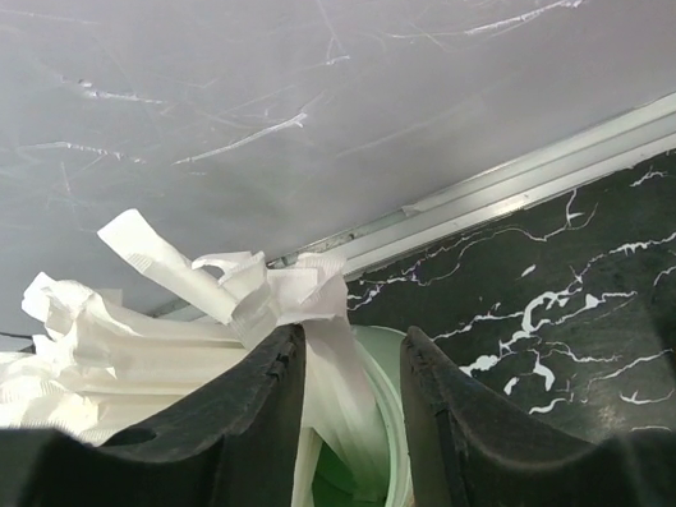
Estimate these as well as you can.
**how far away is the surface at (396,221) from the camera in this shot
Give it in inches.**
~14.9in

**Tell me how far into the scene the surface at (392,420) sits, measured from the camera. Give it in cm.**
~19.4cm

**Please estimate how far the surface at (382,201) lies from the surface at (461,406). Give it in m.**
~0.284m

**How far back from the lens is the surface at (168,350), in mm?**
~175mm

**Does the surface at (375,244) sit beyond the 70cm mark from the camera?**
nope

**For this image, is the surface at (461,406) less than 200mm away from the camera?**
yep

